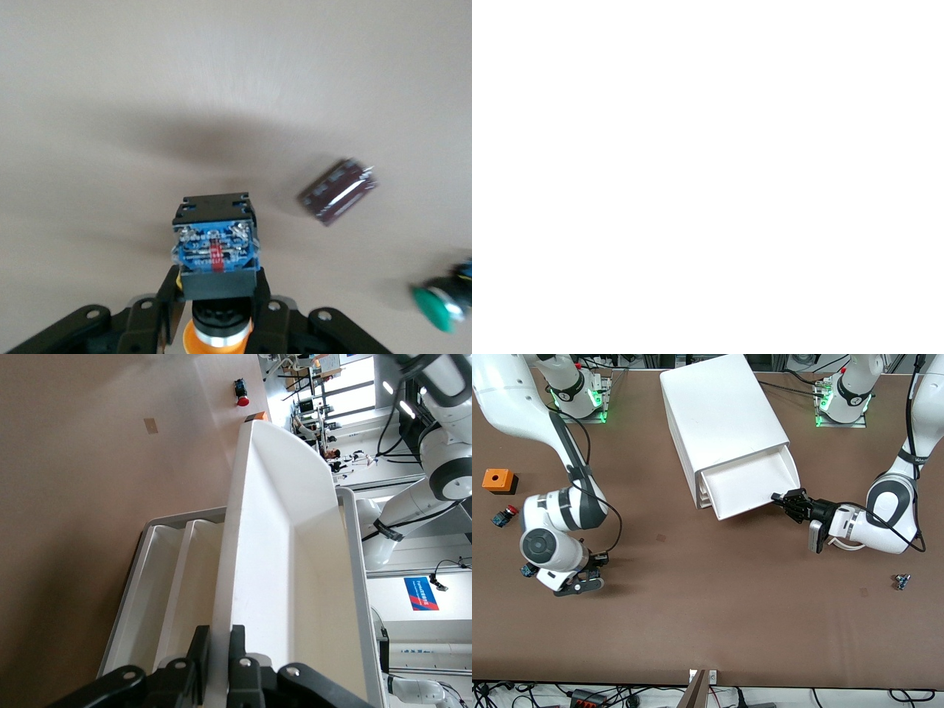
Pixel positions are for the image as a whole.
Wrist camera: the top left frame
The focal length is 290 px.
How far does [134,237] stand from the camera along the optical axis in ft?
0.809

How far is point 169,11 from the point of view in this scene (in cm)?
20.8

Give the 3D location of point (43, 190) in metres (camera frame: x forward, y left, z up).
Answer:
(0.235, 0.158, -0.012)

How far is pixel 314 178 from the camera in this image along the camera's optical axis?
0.782ft

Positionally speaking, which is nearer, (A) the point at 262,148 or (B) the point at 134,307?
(B) the point at 134,307

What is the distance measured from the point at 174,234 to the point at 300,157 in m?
0.134

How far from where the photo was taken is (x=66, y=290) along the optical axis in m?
0.256

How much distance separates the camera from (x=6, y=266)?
25.0cm

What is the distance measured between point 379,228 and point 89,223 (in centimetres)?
24.9

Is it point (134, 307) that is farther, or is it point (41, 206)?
point (41, 206)

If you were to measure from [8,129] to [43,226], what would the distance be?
8.3 centimetres

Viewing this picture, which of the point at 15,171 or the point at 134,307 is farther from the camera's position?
the point at 15,171

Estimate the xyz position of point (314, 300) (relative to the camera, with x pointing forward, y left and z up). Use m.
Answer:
(0.265, -0.073, -0.115)

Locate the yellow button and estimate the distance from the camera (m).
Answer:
[215,256], 0.134 m

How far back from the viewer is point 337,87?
22.2 centimetres

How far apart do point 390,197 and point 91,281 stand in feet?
0.891

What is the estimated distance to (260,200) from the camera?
0.242 meters

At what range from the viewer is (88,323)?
10.4 cm
